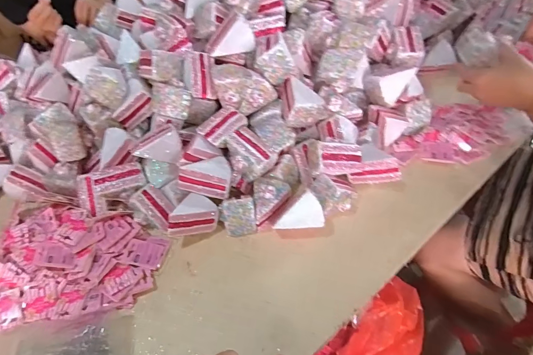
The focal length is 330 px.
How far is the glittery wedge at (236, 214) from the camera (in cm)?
58.0
